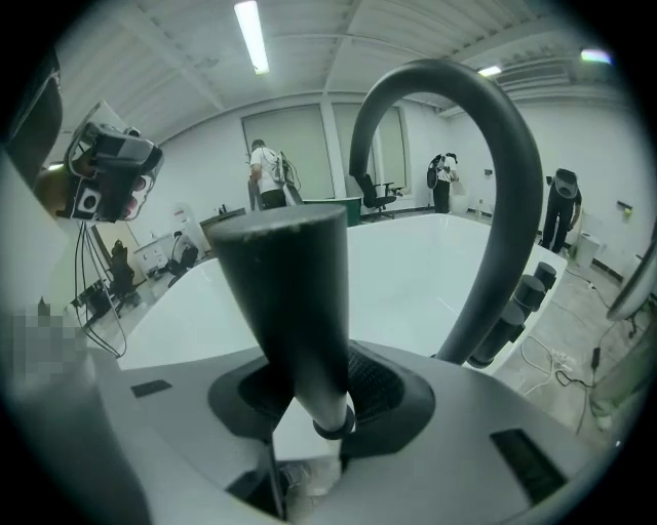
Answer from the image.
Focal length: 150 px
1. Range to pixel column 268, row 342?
Roughly 0.06 m from the viewpoint.
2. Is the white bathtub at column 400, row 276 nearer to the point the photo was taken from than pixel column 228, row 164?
Yes.
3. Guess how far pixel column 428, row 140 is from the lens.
2.53 m or so.
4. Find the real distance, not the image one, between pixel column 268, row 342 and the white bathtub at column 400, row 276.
My estimate is 0.86 m.
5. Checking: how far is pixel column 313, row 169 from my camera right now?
It's 2.66 m away.
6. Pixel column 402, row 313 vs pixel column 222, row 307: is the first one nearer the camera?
No.
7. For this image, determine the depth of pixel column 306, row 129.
Roughly 2.29 m from the viewpoint.
